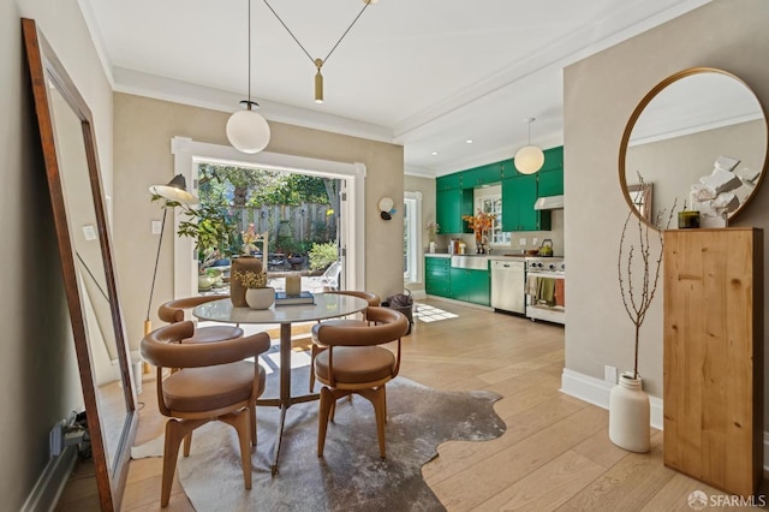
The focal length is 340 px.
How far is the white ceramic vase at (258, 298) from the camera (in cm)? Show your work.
Edges: (245, 298), (274, 298)
Physical size ≈ 17.8 cm
Size in pixels = 274 − 245 = 29 px
Distance = focal length × physical size / size in pixels = 340 × 17.8 / 29 = 208.7 cm
